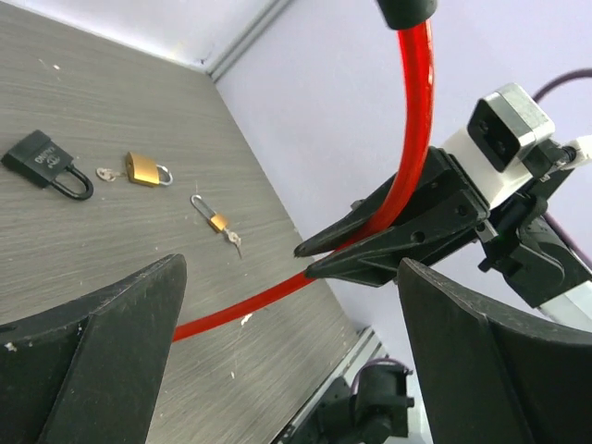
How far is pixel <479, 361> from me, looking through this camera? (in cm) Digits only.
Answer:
8.4
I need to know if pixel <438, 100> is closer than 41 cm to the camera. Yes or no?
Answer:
No
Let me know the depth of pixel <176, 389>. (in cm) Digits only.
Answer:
40.2
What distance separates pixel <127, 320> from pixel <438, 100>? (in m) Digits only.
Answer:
0.737
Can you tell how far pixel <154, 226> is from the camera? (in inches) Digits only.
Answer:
19.8
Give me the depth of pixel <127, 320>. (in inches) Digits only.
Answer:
3.9
